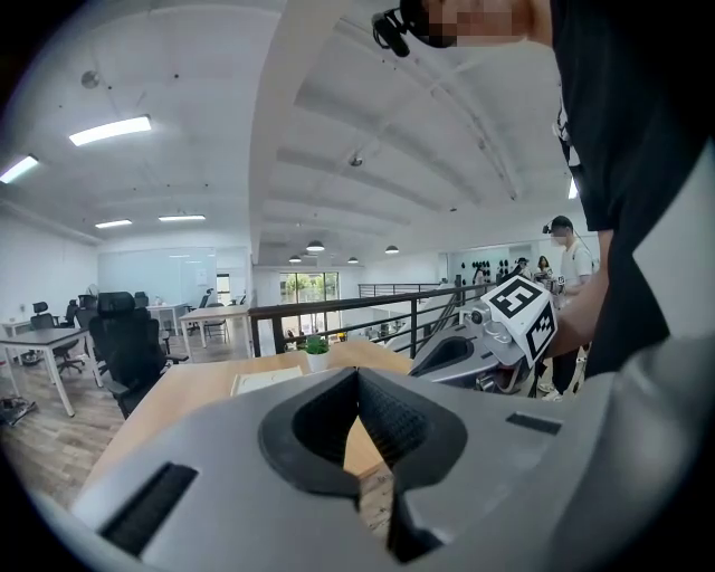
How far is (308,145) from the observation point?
2.656 m

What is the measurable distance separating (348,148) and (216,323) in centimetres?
470.0

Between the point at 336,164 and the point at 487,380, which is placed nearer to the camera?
the point at 487,380

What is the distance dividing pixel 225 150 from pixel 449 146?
429.0 cm

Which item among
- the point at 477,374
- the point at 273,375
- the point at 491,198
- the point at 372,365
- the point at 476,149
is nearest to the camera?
the point at 477,374

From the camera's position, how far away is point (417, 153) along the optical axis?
2.792 metres

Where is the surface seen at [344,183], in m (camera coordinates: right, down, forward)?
(-0.323, -2.719, 4.082)

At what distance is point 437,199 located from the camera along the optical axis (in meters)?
4.884

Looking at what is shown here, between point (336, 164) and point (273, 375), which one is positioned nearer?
point (273, 375)

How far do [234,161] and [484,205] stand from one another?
7235 millimetres

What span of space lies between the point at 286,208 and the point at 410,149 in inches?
153.42

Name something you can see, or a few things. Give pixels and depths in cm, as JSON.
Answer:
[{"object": "box", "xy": [268, 379], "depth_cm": 52.7}]

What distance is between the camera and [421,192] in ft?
14.927

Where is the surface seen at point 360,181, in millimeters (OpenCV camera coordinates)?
(91, -2710, 3968)

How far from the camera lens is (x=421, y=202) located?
5101 millimetres

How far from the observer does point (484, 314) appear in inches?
7.34

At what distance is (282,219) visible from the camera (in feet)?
17.755

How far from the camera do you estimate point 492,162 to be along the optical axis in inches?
96.34
